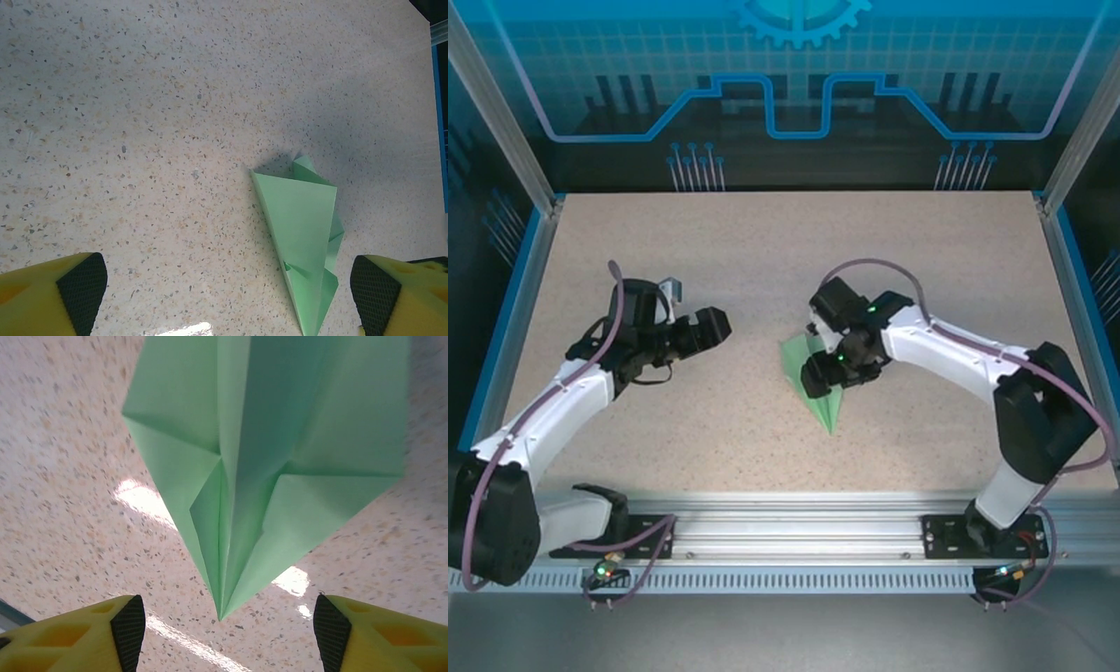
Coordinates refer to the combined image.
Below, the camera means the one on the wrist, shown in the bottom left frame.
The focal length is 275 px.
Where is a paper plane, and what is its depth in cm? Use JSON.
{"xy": [266, 441], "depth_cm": 12.3}
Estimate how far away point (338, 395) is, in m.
0.122
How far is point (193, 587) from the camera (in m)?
0.181
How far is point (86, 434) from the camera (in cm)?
16.9
